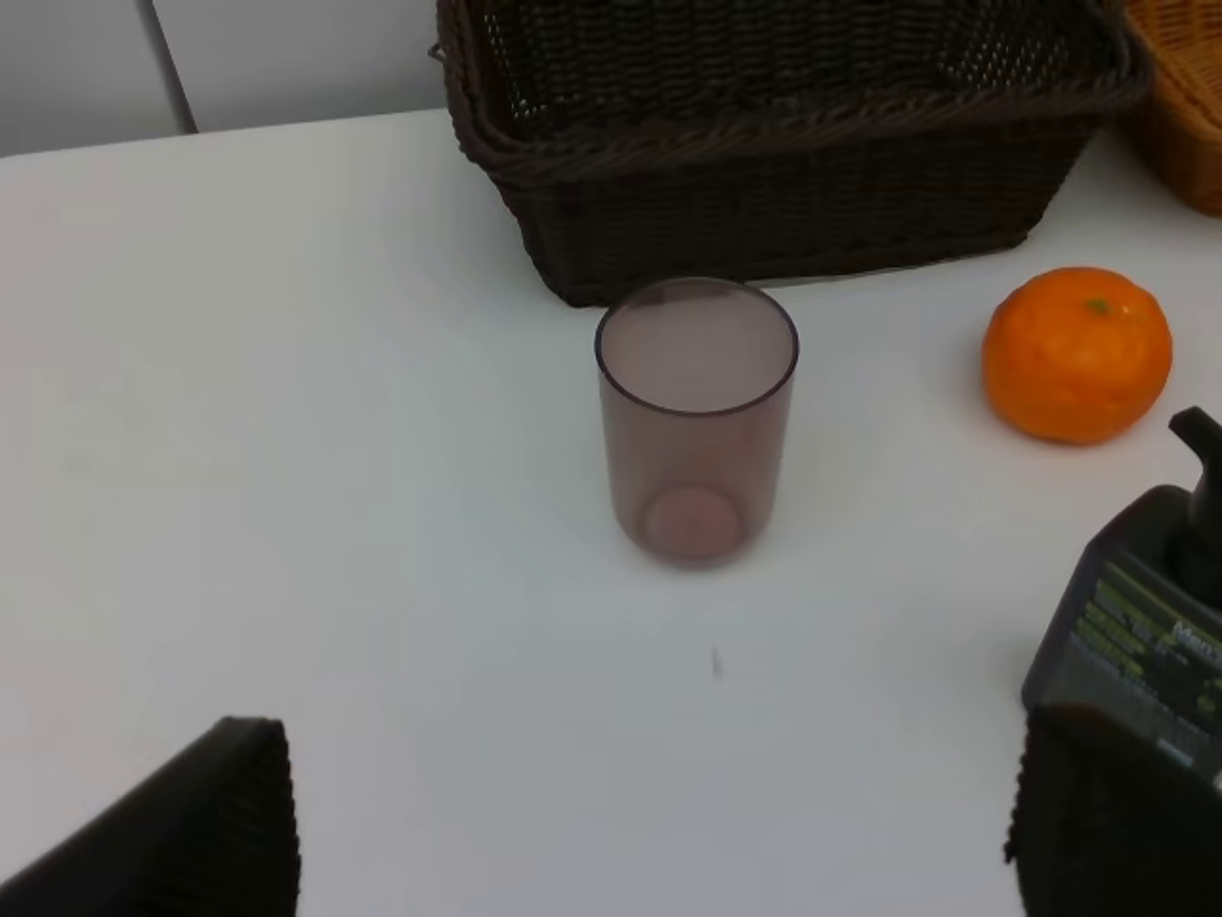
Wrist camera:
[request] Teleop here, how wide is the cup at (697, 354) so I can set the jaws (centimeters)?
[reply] roughly 6.3 cm
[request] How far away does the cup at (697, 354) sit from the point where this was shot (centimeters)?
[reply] roughly 42.8 cm
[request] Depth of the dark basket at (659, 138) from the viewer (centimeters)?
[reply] roughly 46.7 cm
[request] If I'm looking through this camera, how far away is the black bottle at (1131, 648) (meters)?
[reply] roughly 0.347 m
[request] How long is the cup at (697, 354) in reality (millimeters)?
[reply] roughly 109 mm
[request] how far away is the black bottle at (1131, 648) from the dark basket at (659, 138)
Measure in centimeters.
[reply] roughly 25.7 cm
